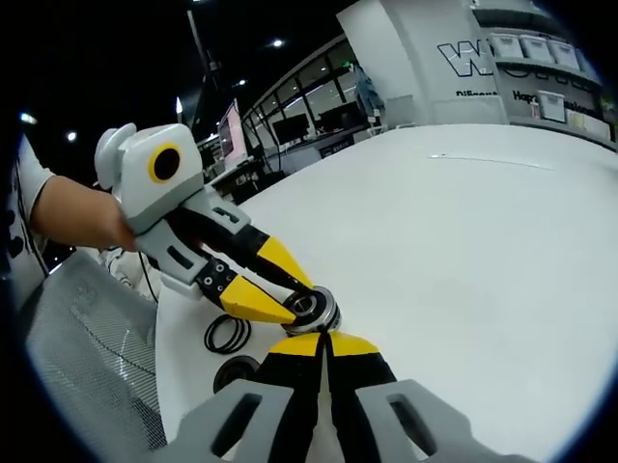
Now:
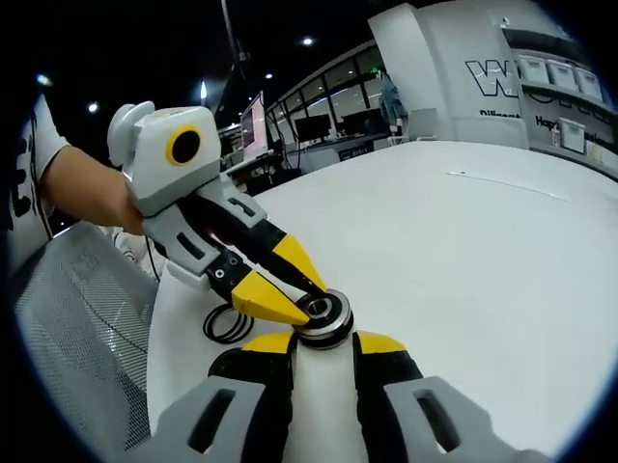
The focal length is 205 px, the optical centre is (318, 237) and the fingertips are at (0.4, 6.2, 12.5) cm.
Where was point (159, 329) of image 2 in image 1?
[164, 347]
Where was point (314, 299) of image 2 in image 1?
[300, 297]
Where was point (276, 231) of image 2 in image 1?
[260, 235]
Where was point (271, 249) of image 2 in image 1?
[256, 252]
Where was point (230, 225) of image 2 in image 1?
[216, 233]
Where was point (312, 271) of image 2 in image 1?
[297, 270]
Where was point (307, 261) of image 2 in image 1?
[291, 261]
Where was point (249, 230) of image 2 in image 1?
[234, 236]
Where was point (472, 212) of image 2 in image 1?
[455, 193]
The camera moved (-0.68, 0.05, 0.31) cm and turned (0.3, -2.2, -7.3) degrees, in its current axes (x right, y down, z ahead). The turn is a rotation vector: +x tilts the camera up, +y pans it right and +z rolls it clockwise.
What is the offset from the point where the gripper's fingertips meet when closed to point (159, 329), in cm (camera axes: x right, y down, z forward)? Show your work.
Match in image 1: (164, 347)
Lens distortion: too large to triangulate
Estimated depth ≈ 16.9 cm
Right of the camera ≈ -18.7 cm
Down from the camera ≈ 10.9 cm
Offset = (right, down, depth) - fingertips = (-18.7, 10.9, 16.9) - (0.4, 6.2, 12.5) = (-19.1, 4.7, 4.4) cm
Between the fingers? no
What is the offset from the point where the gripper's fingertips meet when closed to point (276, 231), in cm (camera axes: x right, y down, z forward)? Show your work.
Match in image 1: (260, 235)
Lens distortion: small
With the camera's turn undone = (260, 235) rotated by (-0.3, 2.2, 7.3) degrees = (269, 229)
Disparity in x = 269 - 276 = -7 px, too small to triangulate
Estimated depth ≈ 15.0 cm
Right of the camera = (x - centre x) · depth / focal length = (276 - 318) · 15.0 / 205 = -3.1 cm
Down from the camera = (y - centre y) · depth / focal length = (231 - 237) · 15.0 / 205 = -0.4 cm
Offset = (right, down, depth) - fingertips = (-3.1, -0.4, 15.0) - (0.4, 6.2, 12.5) = (-3.5, -6.6, 2.5) cm
Between the fingers? no
